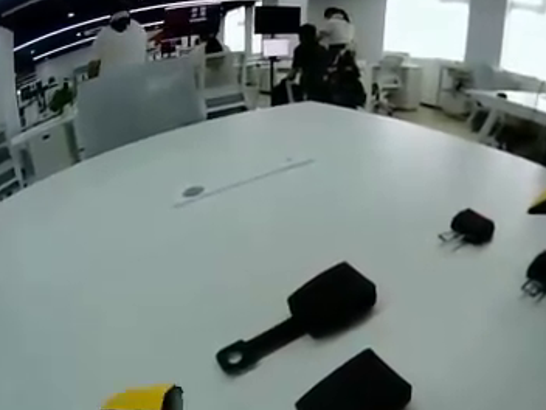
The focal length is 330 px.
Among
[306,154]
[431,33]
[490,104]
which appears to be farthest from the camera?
[431,33]

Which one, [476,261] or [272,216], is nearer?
[476,261]

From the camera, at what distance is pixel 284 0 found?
17.739 feet

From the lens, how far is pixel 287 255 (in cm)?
38.5

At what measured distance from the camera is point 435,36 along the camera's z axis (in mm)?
3996

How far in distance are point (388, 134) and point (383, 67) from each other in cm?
387.2

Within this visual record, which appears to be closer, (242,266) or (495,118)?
(242,266)

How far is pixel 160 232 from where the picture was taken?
470 mm

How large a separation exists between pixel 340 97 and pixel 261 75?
1.89m

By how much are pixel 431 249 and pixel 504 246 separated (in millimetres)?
106

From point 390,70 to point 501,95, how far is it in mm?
2681

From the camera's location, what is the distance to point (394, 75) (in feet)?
13.30

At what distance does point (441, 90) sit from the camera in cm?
393.2

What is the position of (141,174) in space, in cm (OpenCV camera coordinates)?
(-30.3, -7.1, 71.0)

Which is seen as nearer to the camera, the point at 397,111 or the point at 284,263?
the point at 284,263

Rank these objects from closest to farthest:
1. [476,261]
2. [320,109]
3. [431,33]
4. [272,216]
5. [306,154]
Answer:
1. [476,261]
2. [272,216]
3. [306,154]
4. [320,109]
5. [431,33]

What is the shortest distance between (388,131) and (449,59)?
419.2 centimetres

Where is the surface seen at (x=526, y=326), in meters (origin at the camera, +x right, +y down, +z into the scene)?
(0.235, 0.116, 0.228)

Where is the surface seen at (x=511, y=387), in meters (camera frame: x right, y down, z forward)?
(0.180, 0.147, 0.180)

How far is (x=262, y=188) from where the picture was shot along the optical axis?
56.5 cm

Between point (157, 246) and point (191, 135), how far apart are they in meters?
0.59

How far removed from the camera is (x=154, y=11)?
5.57 m

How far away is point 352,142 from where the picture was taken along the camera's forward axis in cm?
75.9
